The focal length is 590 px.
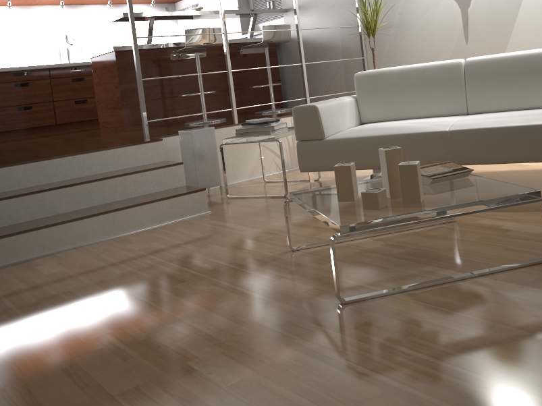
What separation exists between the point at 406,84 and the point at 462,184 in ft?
5.16

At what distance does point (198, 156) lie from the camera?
4051 mm

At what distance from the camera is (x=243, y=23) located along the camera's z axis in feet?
22.6

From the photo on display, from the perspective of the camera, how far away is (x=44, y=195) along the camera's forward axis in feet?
10.8

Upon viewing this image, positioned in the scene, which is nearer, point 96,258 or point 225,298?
point 225,298

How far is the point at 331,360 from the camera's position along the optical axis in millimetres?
1603

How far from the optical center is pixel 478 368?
4.81 feet

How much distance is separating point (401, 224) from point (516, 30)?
2.91 m

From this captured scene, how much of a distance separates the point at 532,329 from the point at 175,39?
23.9 feet

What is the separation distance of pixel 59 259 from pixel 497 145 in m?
2.23

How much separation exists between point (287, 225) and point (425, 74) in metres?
1.66

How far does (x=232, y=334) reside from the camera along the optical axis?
1847 millimetres

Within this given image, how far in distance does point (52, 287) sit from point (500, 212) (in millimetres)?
2006

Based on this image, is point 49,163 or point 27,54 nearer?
point 49,163

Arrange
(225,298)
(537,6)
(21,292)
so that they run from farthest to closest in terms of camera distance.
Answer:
(537,6)
(21,292)
(225,298)

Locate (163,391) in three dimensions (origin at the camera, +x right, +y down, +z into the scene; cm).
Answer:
(-27, 46, 157)

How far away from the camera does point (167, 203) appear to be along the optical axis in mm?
3472

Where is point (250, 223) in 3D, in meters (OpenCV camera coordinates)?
(-0.11, 0.10, 3.22)

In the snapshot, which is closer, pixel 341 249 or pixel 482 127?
pixel 341 249

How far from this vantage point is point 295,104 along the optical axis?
20.9 ft

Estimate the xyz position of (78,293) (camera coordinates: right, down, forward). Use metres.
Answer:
(-0.75, 0.35, 2.42)

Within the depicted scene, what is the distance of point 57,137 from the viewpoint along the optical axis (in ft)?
20.2

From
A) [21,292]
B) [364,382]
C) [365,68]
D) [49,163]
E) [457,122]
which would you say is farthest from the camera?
[365,68]
